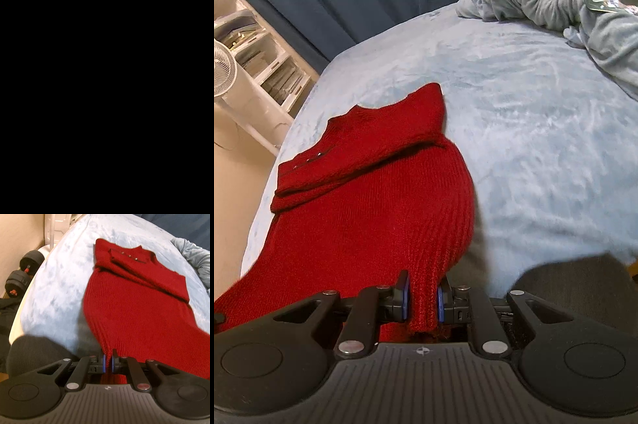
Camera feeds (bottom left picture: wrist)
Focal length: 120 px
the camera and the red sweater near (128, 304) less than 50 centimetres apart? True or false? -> true
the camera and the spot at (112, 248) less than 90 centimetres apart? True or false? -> true
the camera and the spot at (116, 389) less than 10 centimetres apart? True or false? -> true
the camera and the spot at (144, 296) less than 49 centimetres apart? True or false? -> true
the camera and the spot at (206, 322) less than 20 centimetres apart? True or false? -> false
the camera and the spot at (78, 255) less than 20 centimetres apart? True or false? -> false
